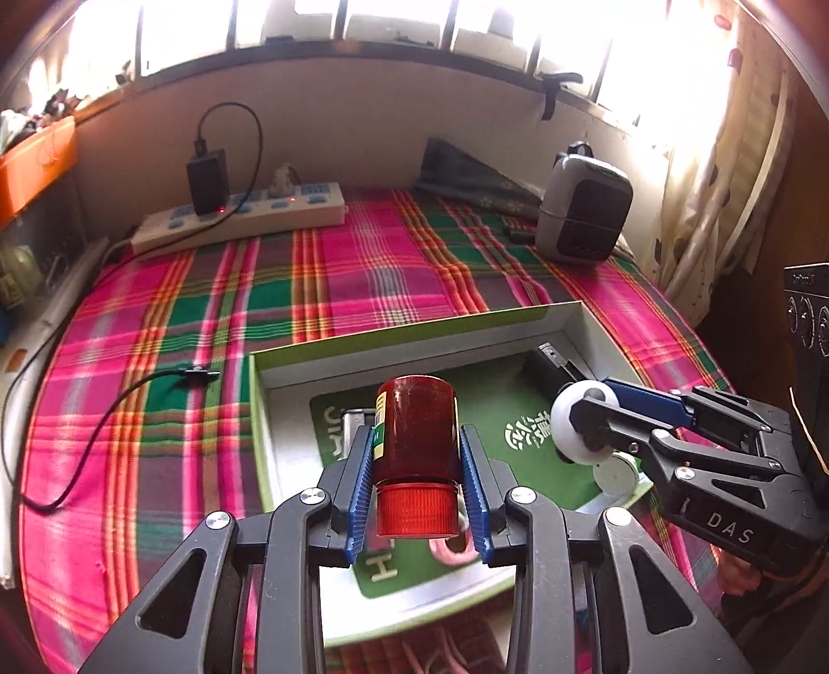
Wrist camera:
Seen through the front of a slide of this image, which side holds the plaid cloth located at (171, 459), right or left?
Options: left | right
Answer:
left
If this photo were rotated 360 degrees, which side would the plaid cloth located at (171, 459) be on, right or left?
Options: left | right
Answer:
left
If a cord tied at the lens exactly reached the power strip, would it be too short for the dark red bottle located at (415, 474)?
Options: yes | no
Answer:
no
